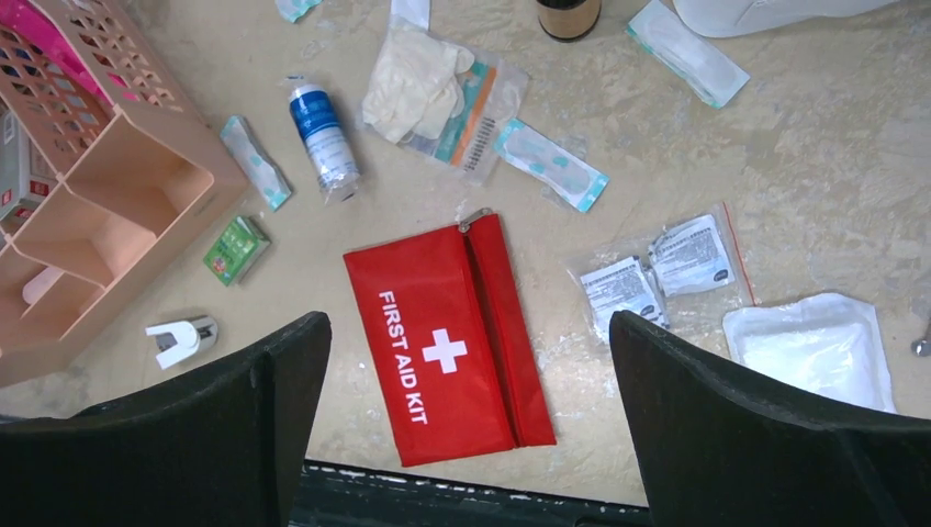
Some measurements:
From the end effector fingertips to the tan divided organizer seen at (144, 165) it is 16.0 inches.
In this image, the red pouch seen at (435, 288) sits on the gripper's left.
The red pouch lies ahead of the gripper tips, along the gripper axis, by 5.7 inches.
